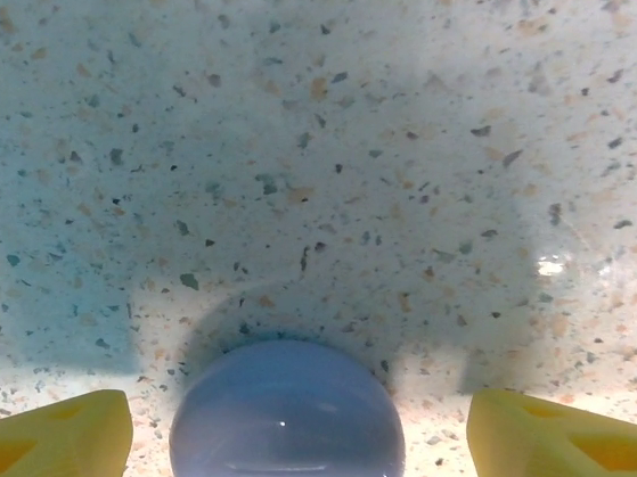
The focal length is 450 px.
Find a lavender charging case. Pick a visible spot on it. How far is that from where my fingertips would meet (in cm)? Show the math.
Where the fingertips would meet: at (298, 412), depth ~ 9.3 cm
Lavender charging case: at (287, 430), depth ~ 8.2 cm
Forward = object depth - fingertip depth = 8.2 - 9.3 = -1.1 cm
Right of the fingertips ~ -0.2 cm
Down from the fingertips ~ -0.1 cm
Straight-line distance = sqrt(forward**2 + right**2 + down**2) = sqrt((-1.1)**2 + (-0.2)**2 + (-0.1)**2) = 1.1 cm
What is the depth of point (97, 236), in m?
0.092
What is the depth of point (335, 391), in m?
0.084
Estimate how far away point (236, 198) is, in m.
0.086
